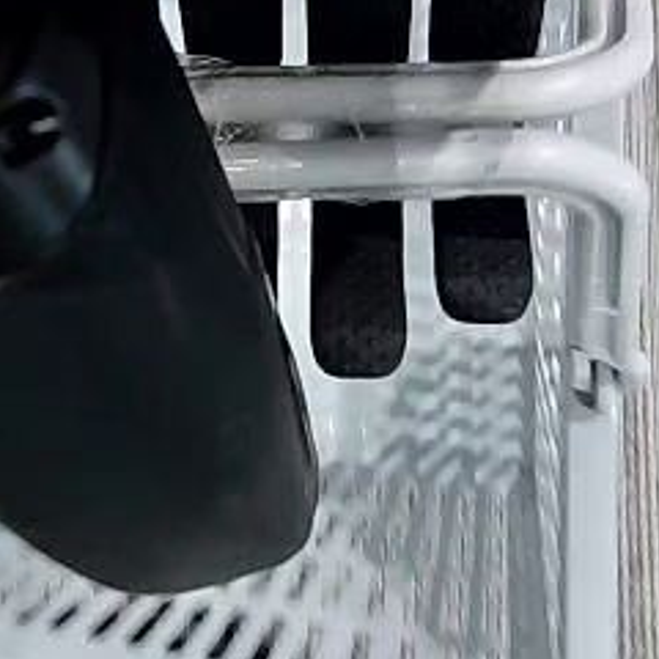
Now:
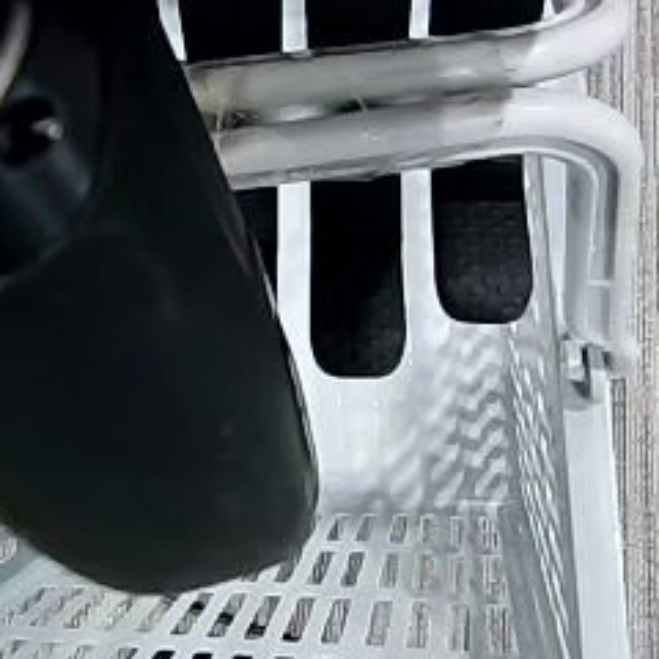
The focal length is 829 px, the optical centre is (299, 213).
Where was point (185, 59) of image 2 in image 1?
on the gripper
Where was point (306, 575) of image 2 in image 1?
hidden
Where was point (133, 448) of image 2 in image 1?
on the gripper
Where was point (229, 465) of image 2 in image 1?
on the gripper
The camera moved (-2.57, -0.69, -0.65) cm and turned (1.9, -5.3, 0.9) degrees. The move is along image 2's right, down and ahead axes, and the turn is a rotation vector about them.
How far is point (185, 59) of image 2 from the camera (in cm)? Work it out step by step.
Match in image 1: it moves with the camera, so can't triangulate
Estimated depth ≈ 10.8 cm
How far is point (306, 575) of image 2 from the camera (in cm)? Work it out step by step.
Match in image 1: hidden, so can't triangulate
Estimated depth ≈ 40.7 cm
